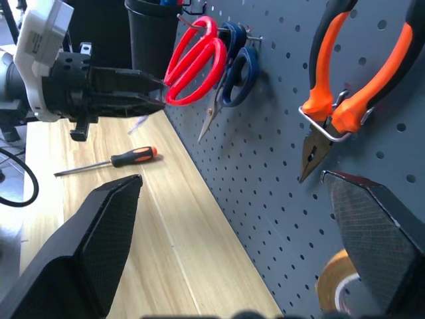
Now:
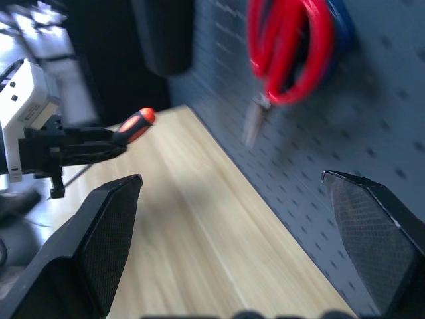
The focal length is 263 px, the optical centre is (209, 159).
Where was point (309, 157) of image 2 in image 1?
[240, 153]
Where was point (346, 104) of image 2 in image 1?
[261, 115]
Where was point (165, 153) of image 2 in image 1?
[135, 144]
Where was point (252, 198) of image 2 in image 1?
[200, 187]
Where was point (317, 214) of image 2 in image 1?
[242, 199]
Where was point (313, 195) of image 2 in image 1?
[241, 183]
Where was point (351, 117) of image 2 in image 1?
[263, 125]
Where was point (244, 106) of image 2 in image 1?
[203, 112]
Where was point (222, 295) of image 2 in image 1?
[162, 254]
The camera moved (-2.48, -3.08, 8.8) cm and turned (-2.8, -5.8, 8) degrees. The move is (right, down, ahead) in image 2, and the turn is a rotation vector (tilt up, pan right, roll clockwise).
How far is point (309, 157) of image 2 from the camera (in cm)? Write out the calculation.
Match in image 1: (240, 153)
Lens distortion: small
Without the rotation = (240, 153) rotated by (2.8, 5.8, -8) degrees = (265, 134)
Shift in x = 265 - 309 = -44 px
Pixels from centre = 265 - 209 = 56 px
Depth = (focal length * move right - pixels from centre * move ahead) / shift = (263 * (-2.48) - 56 * 8.8) / (-44) = (-652.24 - 492.8) / (-44) = -1145.04 / (-44) = 26.0 cm
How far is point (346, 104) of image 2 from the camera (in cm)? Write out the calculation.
Match in image 1: (261, 115)
Lens distortion: small
Without the rotation = (261, 115) rotated by (2.8, 5.8, -8) degrees = (282, 91)
Shift in x = 282 - 346 = -64 px
Pixels from centre = 282 - 209 = 73 px
Depth = (focal length * move right - pixels from centre * move ahead) / shift = (263 * (-2.48) - 73 * 8.8) / (-64) = (-652.24 - 642.4) / (-64) = -1294.64 / (-64) = 20.2 cm
